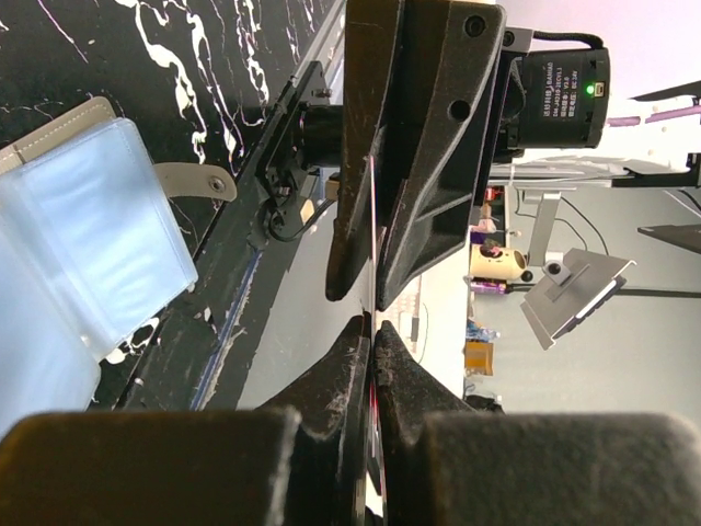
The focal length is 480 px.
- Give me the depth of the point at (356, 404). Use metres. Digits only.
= 0.081
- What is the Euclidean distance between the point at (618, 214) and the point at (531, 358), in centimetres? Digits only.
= 122.5
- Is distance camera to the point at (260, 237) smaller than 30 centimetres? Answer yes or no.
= No
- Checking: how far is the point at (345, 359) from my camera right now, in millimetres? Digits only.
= 104
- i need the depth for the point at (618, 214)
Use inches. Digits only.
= 125.1
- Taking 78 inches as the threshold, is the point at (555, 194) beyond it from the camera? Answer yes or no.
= No
